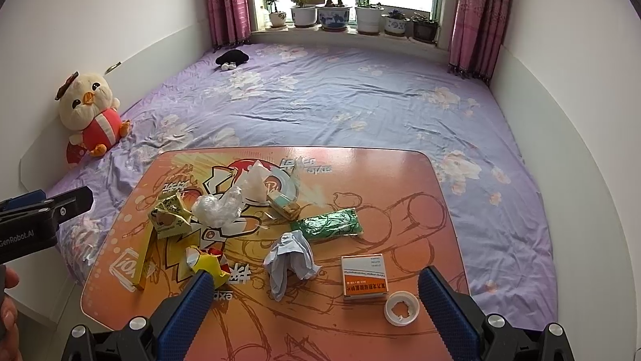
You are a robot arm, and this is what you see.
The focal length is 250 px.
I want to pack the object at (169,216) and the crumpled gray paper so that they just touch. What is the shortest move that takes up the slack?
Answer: roughly 12.5 centimeters
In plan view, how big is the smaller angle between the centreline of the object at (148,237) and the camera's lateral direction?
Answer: roughly 79 deg
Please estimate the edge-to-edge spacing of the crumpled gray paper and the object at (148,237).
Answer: roughly 17.7 centimeters
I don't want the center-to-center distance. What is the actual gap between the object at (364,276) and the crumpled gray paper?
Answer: roughly 2.6 centimeters
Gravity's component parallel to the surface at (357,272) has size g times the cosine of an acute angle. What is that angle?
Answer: roughly 89 deg
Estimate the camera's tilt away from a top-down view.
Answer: roughly 46 deg
